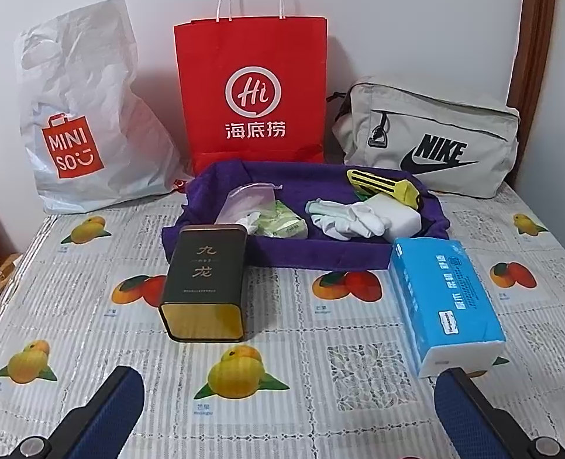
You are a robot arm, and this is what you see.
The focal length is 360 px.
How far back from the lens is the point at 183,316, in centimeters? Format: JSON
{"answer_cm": 32.6}
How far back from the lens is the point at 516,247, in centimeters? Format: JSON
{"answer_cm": 48.4}
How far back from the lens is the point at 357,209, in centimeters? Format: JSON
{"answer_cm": 42.9}
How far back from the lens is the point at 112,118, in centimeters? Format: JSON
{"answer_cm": 44.1}
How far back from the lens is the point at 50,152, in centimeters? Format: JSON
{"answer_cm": 45.7}
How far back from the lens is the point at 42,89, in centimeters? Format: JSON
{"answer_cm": 38.7}
